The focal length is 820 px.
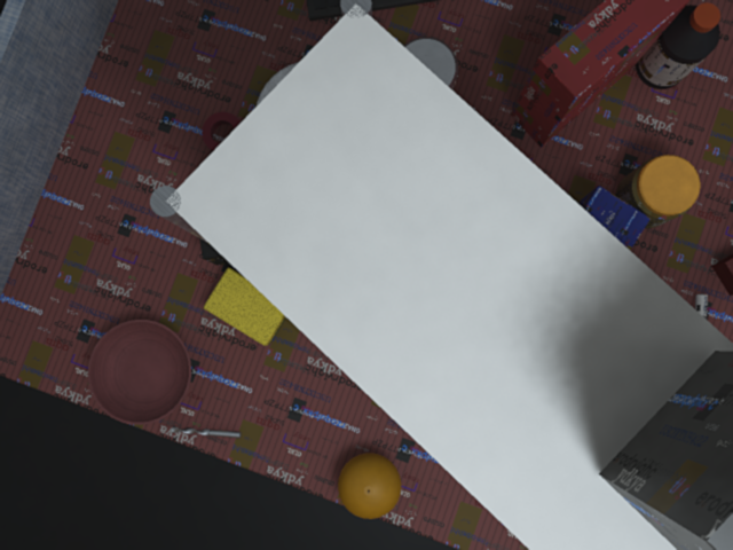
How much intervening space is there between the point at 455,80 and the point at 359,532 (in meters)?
1.256

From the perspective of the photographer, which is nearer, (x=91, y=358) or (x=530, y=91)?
(x=530, y=91)

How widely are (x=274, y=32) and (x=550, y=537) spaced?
0.841 m

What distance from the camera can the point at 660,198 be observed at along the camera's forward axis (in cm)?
97.7

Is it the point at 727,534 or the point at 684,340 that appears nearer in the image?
the point at 727,534

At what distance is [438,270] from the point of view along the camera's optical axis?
0.489m

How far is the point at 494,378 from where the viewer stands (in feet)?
1.583

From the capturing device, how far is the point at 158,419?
1048 mm

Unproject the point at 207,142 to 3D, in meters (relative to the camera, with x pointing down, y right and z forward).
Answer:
(-0.176, -0.212, 1.091)

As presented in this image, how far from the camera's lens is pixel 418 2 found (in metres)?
1.111

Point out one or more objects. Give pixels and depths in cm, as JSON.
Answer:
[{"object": "box", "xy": [589, 62], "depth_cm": 87.9}, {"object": "sponge", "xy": [244, 307], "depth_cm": 106.0}, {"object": "jar", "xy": [661, 188], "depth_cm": 97.8}, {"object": "bowl", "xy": [139, 371], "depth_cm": 108.3}]

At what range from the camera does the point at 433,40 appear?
1.076 m

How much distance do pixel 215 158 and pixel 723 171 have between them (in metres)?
0.814

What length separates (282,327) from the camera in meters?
1.085

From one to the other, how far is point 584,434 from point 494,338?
0.251 feet

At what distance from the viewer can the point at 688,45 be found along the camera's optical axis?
38.08 inches

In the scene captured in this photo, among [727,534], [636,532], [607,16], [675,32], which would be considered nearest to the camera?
[727,534]

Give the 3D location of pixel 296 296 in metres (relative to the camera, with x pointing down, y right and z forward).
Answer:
(0.013, -0.042, 0.491)
